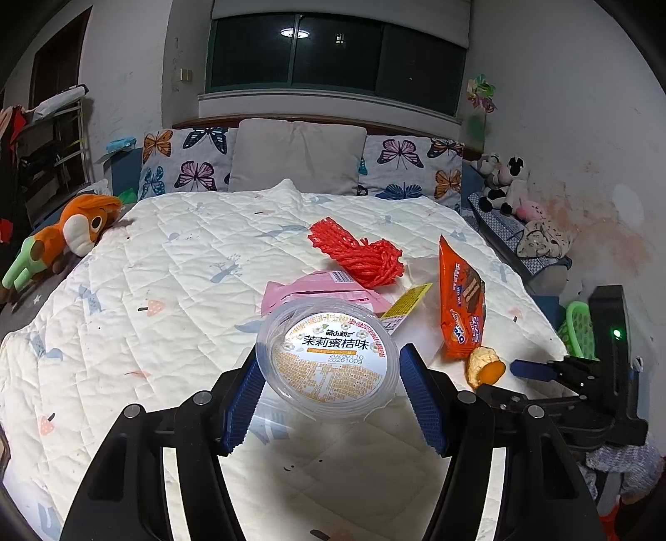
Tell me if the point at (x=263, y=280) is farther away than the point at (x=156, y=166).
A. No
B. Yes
A
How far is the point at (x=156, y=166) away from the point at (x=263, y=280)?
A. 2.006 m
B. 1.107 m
B
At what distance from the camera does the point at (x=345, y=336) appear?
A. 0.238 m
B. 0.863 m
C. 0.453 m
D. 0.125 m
D
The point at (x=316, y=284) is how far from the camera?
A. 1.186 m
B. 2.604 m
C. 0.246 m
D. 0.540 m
C
